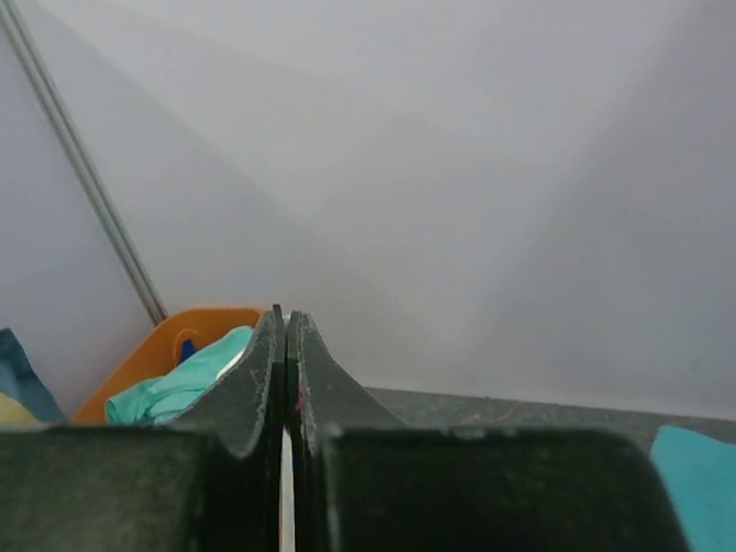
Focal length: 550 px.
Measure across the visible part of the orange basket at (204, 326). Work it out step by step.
Real span ≈ 33.2 cm
Opposite edges: (84, 404), (233, 307)
Apparent span = sqrt((233 - 84)^2 + (404 - 307)^2) = 178 px
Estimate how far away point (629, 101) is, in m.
0.63
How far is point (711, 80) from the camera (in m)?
0.58
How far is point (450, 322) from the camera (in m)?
0.90
